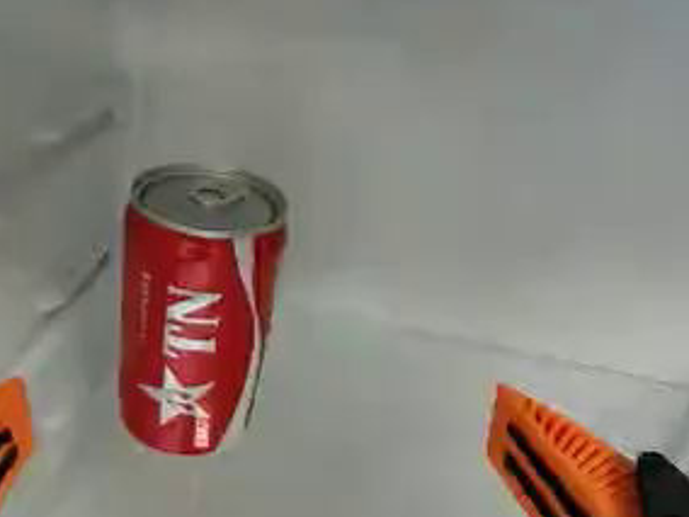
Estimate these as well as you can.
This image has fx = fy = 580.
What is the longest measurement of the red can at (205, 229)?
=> About 11 cm
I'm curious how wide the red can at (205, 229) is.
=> About 5 cm
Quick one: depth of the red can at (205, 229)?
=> About 18 cm
